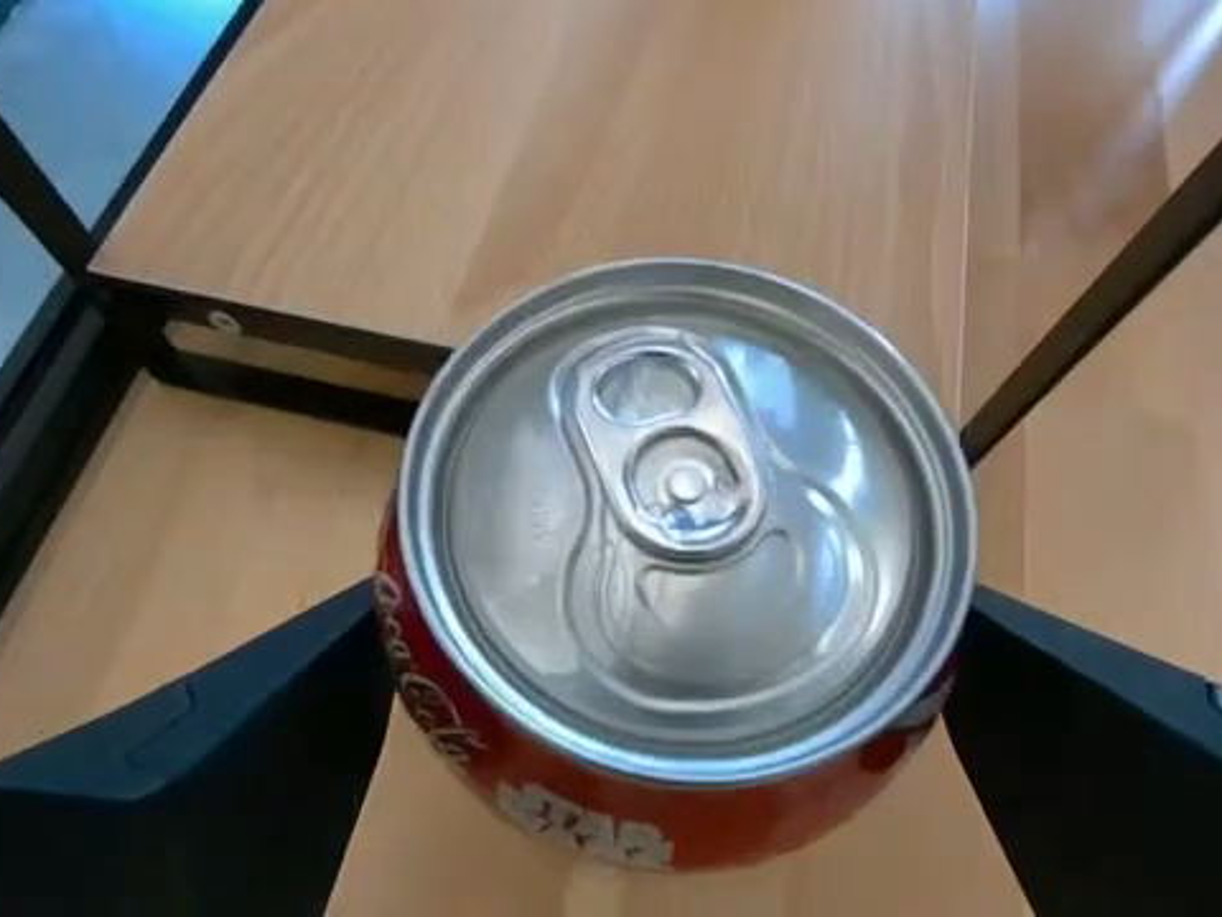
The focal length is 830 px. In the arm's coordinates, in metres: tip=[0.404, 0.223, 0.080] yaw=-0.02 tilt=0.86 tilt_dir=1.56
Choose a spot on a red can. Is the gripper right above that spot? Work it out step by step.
Red can: pixel (681, 566)
Spot straight below the gripper: (656, 611)
Error right in the picture ≈ -0.001 m
Error up in the picture ≈ -0.008 m, ignoring height (the point only appears above the landing spot because of the viewpoint)
Picture right, in the arm's axes = (cos(yaw), sin(yaw)) = (cos(-0.02), sin(-0.02)) = (1.000, -0.020)
Picture up, in the arm's axes = (-sin(yaw), cos(yaw)) = (0.020, 1.000)
Move = error right × picture right + error up × picture up = -0.001 × (1.000, -0.020) + (-0.008) × (0.020, 1.000) = (-0.001, -0.008) m
New position = tip + move = (0.404, 0.223) + (-0.001, -0.008) = (0.403, 0.215) m
Distance to move = √((-0.001)² + (-0.008)²) = 0.008 m
Lined up (within 0.02 m)? 0.008 < 0.02, so yes
